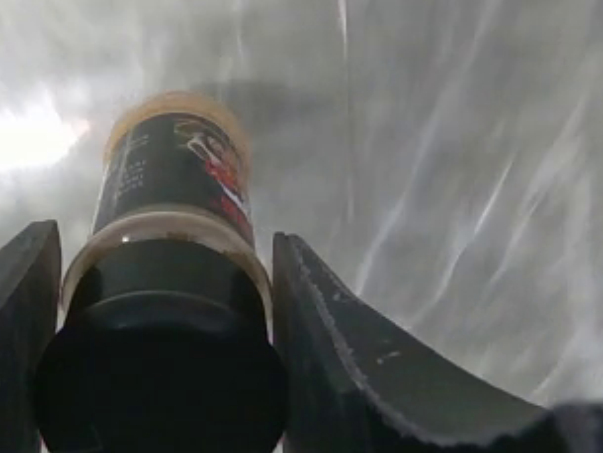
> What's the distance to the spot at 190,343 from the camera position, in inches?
4.5 inches
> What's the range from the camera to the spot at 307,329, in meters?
0.109 meters
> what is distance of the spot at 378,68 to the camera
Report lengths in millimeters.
255 millimeters
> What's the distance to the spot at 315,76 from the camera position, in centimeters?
25.3 centimeters
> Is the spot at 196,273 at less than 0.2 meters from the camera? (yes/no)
Yes
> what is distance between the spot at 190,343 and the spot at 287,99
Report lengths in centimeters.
15.3 centimeters
